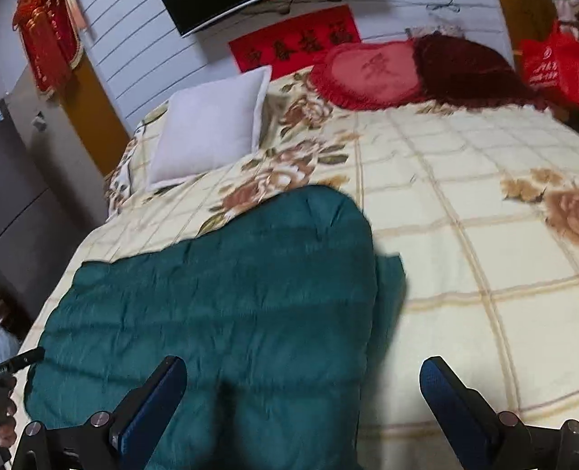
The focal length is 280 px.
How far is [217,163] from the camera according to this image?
0.770m

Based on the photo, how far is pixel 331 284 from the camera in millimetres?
158

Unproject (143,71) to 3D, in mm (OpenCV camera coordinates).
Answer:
(-652, -774, 985)

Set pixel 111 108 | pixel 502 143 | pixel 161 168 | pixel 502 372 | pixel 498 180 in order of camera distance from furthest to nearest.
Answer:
pixel 111 108
pixel 161 168
pixel 502 143
pixel 498 180
pixel 502 372

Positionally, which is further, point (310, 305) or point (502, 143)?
point (502, 143)

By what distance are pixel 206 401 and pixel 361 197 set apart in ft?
0.984

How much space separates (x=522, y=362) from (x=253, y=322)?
179 mm

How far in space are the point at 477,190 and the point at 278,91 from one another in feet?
2.791

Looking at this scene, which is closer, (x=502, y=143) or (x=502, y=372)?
(x=502, y=372)

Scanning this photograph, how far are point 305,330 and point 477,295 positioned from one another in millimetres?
143

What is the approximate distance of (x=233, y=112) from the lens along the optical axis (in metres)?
0.772

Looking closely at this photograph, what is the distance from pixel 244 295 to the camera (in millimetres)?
171

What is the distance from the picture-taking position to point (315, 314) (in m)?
0.144

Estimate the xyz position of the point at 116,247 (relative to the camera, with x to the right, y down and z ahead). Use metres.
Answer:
(-0.423, 0.015, 0.592)

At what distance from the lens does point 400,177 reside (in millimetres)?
358

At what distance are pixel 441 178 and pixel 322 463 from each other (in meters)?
0.346

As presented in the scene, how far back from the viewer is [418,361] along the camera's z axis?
0.516 ft

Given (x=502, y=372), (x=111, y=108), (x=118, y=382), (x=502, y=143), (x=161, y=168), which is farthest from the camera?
(x=111, y=108)

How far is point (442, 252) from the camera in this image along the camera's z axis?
225 mm

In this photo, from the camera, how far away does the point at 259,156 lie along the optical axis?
64.9 cm

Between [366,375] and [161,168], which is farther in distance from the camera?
[161,168]

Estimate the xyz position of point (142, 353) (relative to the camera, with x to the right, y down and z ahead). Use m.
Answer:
(-0.104, 0.078, 0.162)
